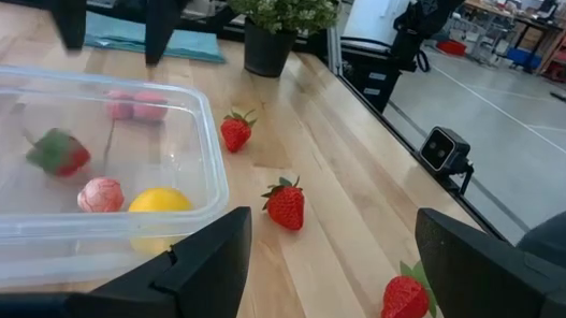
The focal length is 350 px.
**Question:** Determine the distance from the surface at (461, 168) to the surface at (524, 97). [m] Digits only.
**Answer:** 4.30

**Question:** Depth of the surface at (359, 271) from the viewer, in m? Digits only.
**Answer:** 0.28

**Question:** Quick one: depth of the surface at (479, 128), in m? Digits only.
**Answer:** 2.81

